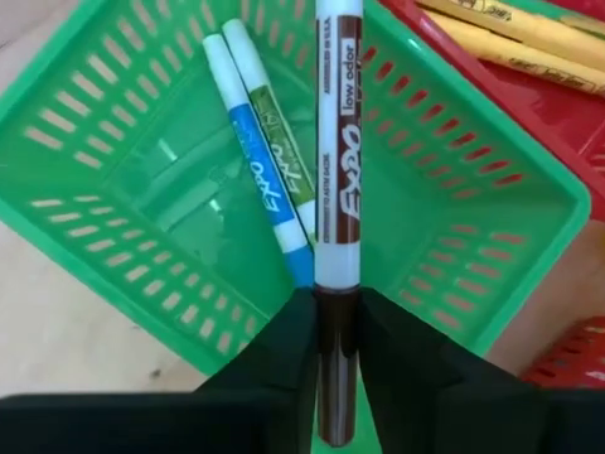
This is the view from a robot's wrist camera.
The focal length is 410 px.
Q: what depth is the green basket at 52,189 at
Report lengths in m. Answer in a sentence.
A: The camera sees the green basket at 52,189 at a depth of 0.125 meters.
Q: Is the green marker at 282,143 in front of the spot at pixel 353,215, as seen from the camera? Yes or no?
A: no
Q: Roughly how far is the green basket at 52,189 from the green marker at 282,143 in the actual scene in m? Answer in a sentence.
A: The distance from the green basket at 52,189 to the green marker at 282,143 is 0.078 meters.
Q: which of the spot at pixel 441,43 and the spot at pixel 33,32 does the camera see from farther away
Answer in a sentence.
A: In this photo, of the spot at pixel 441,43 and the spot at pixel 33,32, the more distant one is the spot at pixel 33,32.
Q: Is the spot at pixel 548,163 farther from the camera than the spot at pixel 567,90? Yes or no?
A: no
